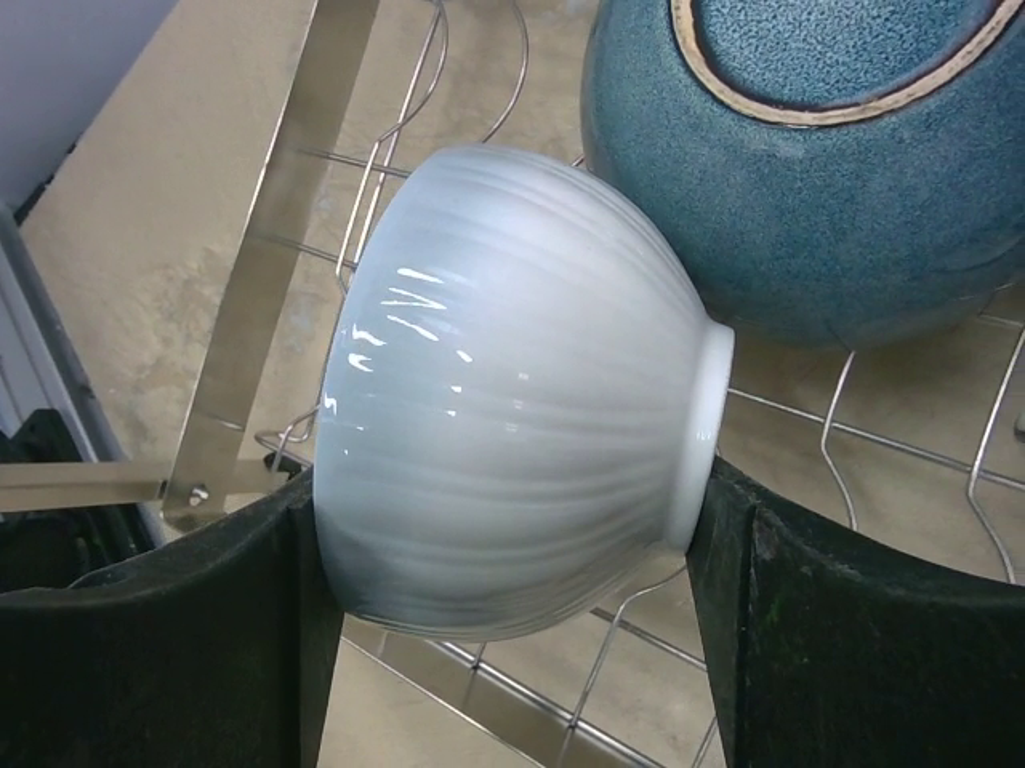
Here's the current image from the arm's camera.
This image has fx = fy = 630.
Input: For the dark blue bowl seen at column 867, row 228 to end up at the white bowl seen at column 524, row 384, does it shift right or left?
Output: left
Input: Check this for me: is the white bowl seen at column 524, row 384 wider than 0.1m?
Output: no
Input: is the dark blue bowl seen at column 867, row 228 down or up from the white bowl seen at column 524, row 384 in the photo? one word answer
Output: up
